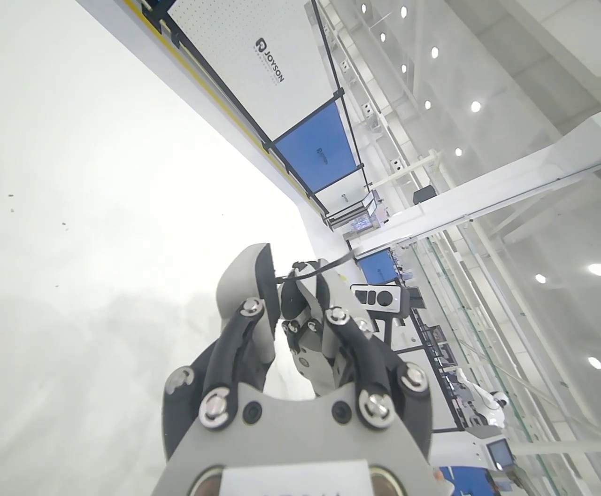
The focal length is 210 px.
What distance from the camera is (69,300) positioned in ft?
0.473

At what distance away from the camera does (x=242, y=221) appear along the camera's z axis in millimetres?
383

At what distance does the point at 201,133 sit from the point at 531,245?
4796 millimetres

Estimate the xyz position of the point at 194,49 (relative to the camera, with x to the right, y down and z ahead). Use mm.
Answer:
(-641, -1299, 1338)

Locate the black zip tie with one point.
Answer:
(281, 280)

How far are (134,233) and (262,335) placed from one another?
187 millimetres

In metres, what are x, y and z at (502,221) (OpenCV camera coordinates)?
(3.451, -0.518, 3.478)

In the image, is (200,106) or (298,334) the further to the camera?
(200,106)

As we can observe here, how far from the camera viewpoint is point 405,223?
11.028 feet

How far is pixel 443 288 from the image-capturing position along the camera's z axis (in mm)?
4349

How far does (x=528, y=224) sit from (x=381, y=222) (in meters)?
2.078

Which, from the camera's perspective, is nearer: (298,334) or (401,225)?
(298,334)

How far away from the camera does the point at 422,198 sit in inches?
135.47

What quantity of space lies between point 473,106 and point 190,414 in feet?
15.496

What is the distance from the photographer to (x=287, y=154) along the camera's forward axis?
227.2cm

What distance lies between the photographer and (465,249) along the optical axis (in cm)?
421.7

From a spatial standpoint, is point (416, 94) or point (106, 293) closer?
point (106, 293)

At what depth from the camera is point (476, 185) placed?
2.763 m
